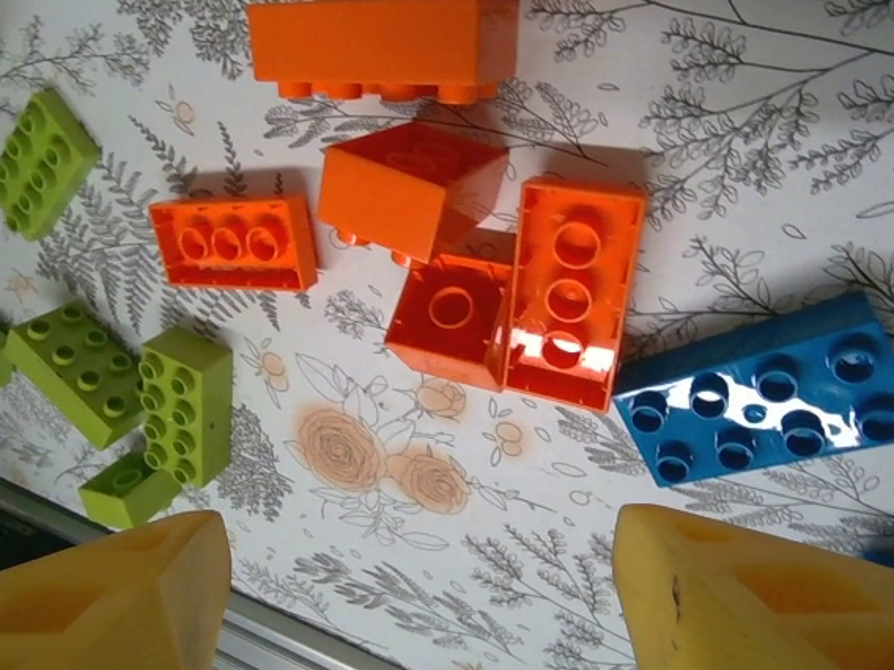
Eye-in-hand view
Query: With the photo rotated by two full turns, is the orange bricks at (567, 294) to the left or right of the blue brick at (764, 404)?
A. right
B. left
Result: B
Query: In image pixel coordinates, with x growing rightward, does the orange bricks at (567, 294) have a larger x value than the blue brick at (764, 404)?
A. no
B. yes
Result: A
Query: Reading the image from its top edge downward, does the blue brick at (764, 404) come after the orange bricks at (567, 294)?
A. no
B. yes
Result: B
